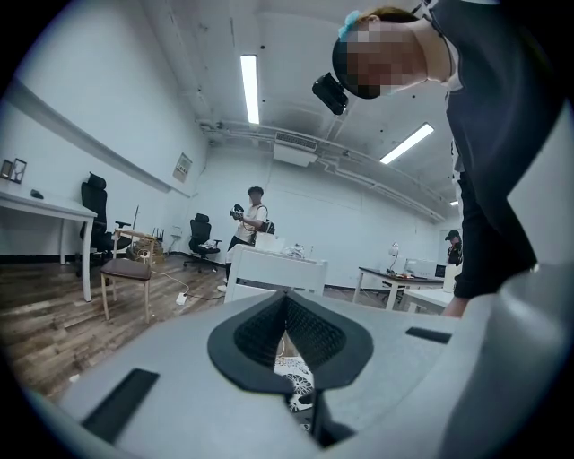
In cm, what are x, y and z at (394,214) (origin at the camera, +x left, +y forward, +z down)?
(-339.4, 354.9, -38.5)

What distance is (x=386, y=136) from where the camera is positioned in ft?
7.68

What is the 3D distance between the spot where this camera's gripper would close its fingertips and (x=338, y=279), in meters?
3.66

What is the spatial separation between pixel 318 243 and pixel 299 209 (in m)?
0.97

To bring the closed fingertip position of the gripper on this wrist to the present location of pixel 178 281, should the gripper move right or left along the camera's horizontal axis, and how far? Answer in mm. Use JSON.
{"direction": "left", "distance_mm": 1519}

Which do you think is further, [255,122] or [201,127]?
[201,127]

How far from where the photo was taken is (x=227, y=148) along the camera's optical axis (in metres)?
3.19

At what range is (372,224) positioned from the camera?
344.4 centimetres

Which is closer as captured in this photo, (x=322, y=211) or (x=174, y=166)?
(x=174, y=166)

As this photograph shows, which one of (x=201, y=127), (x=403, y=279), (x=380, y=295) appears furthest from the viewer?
(x=380, y=295)

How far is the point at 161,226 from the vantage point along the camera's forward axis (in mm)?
2240

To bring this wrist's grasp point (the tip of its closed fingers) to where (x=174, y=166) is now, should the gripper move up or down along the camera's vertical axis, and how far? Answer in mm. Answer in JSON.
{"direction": "up", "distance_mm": 1272}

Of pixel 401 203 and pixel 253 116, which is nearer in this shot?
pixel 253 116

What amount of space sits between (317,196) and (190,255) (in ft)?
11.59

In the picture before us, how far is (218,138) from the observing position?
2876mm

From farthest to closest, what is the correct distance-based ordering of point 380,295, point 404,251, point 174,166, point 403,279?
point 404,251, point 380,295, point 174,166, point 403,279

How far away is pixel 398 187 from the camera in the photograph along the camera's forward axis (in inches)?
136.87

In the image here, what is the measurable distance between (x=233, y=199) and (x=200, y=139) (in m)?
1.72

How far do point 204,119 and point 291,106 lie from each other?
184.3 cm

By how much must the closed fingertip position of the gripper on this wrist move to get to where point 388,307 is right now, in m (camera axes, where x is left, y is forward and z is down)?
(-1.023, 0.924, 0.756)

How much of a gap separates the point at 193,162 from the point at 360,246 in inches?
186.81

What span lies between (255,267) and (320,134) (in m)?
3.26

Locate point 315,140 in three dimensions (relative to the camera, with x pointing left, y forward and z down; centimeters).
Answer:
(-61.4, 246.8, -178.6)

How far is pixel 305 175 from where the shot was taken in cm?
335.0

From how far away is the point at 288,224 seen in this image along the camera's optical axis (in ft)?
10.59

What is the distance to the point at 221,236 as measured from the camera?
9.986ft

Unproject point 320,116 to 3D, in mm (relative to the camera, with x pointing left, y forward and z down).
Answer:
(-719, 2257, -2268)
